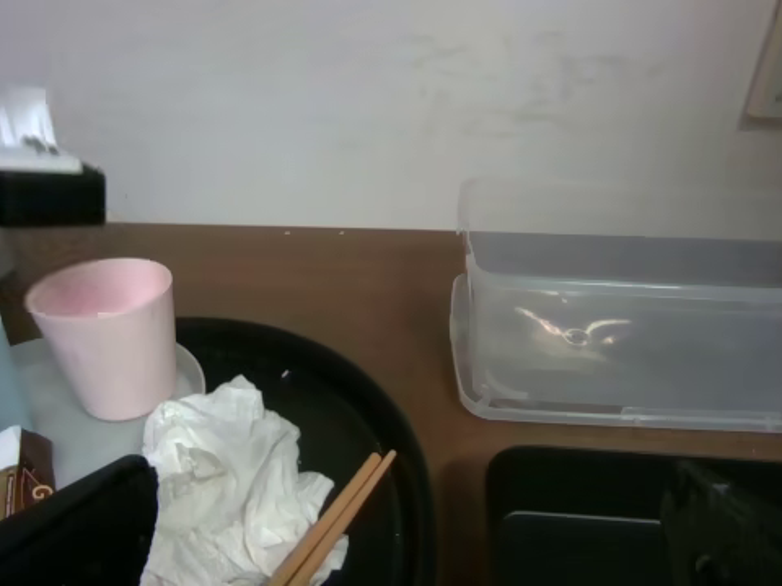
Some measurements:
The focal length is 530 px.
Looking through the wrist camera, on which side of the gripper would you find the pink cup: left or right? left
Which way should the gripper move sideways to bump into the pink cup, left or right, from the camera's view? left
